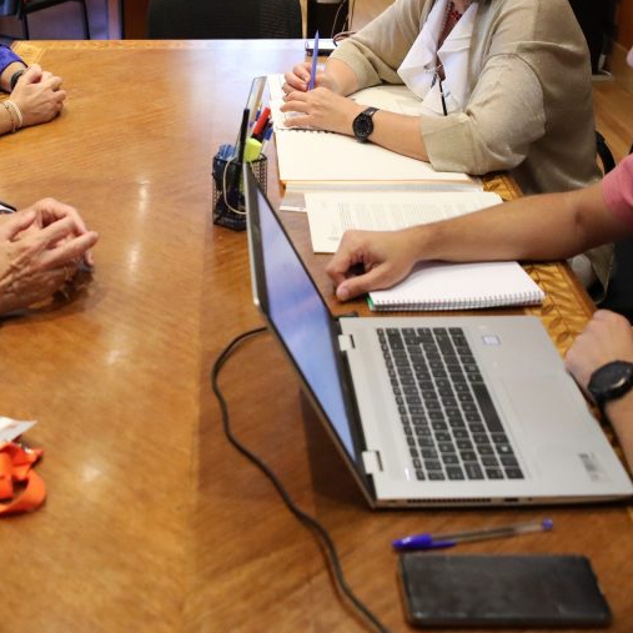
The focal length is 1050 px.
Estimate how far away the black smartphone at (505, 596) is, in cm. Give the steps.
Opposite edges: (401, 590), (602, 590)
Actual size across the line of sight ≈ 17.5 cm
Apparent size = 602 - 401 = 201 px
Depth = focal length * actual size / apparent size = 1050 * 17.5 / 201 = 91.4 cm
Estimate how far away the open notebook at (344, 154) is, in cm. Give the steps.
Opposite edges: (281, 181), (471, 178)
Actual size across the line of sight ≈ 34.5 cm
Apparent size = sqrt((471 - 281)^2 + (181 - 178)^2) = 190 px
Depth = focal length * actual size / apparent size = 1050 * 34.5 / 190 = 190.7 cm
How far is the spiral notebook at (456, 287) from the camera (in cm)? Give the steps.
Opposite edges: (368, 297), (543, 292)
Actual size across the line of sight ≈ 24.1 cm
Apparent size = sqrt((543 - 368)^2 + (297 - 292)^2) = 175 px
Depth = focal length * actual size / apparent size = 1050 * 24.1 / 175 = 144.6 cm
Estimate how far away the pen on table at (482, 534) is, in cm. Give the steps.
Opposite edges: (391, 546), (552, 527)
Actual size across the line of sight ≈ 15.3 cm
Apparent size = sqrt((552 - 391)^2 + (546 - 527)^2) = 162 px
Depth = focal length * actual size / apparent size = 1050 * 15.3 / 162 = 99.2 cm
